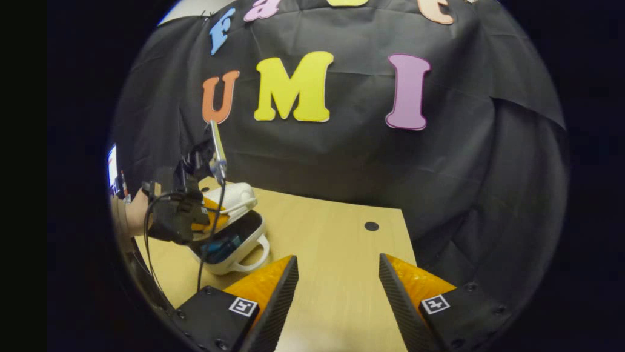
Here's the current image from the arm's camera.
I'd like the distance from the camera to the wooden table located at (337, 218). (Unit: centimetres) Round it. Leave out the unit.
74
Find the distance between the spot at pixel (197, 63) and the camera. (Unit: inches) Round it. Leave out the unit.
33
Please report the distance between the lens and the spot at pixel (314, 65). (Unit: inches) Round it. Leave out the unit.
26
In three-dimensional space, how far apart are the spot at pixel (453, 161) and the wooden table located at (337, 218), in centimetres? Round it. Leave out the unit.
54
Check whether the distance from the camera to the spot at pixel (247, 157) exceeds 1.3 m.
no
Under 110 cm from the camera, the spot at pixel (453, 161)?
yes
